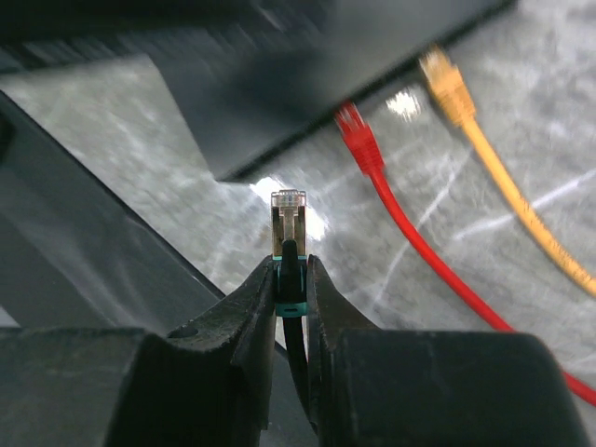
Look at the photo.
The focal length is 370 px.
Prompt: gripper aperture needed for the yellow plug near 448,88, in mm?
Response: roughly 13 mm

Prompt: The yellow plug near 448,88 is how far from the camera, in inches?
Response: roughly 6.2 in

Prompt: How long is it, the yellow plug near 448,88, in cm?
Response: roughly 3.4 cm

